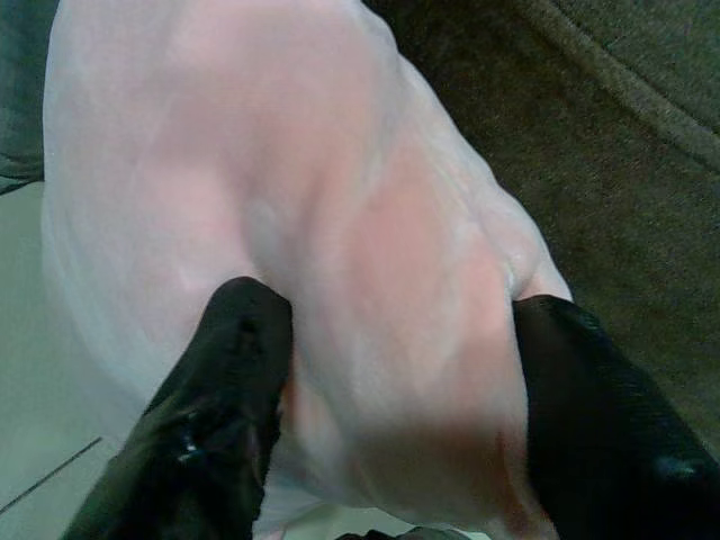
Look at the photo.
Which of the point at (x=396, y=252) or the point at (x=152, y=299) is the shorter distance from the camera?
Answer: point at (x=396, y=252)
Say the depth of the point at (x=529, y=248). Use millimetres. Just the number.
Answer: 93
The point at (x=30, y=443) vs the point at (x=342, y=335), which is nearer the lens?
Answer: point at (x=342, y=335)
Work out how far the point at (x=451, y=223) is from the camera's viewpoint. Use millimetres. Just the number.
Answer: 79
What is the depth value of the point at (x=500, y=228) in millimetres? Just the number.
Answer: 90
